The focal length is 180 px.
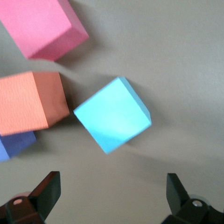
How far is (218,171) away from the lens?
24.5 cm

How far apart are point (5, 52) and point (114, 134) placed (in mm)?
193

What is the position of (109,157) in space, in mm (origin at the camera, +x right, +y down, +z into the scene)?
(-3, 67, 266)

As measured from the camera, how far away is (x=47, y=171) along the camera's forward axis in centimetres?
28.7

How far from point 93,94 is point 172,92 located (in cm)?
10.6

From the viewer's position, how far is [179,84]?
229mm

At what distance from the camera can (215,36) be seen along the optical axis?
0.210 m

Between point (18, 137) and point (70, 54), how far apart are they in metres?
0.128

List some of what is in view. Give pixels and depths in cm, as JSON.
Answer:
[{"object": "light blue block", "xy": [113, 114], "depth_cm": 18.8}]

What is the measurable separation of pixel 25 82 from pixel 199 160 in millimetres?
240

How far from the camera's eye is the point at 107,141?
0.640 feet

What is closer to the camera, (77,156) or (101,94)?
(101,94)

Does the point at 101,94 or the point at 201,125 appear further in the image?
the point at 201,125

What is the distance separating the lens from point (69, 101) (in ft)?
0.843

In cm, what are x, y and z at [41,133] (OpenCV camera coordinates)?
(-10.4, 3.2, 27.4)

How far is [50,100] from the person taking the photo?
21.4 cm

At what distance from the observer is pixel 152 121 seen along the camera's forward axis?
24.5 centimetres
